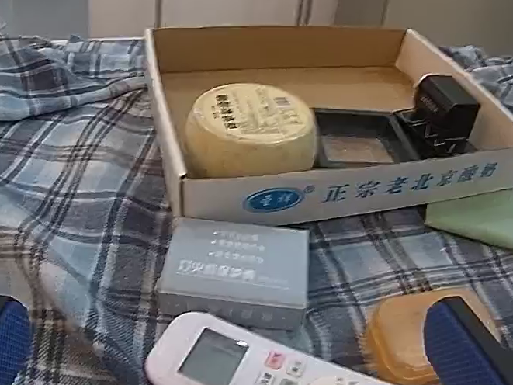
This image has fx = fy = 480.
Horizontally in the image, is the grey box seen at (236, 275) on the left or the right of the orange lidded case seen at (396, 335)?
left
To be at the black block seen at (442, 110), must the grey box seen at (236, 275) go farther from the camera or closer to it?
farther
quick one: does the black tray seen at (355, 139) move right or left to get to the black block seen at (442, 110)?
right
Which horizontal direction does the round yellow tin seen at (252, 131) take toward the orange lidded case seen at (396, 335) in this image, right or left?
right
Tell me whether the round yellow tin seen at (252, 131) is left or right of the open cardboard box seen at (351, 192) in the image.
left
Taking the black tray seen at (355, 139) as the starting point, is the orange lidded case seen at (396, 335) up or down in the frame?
down
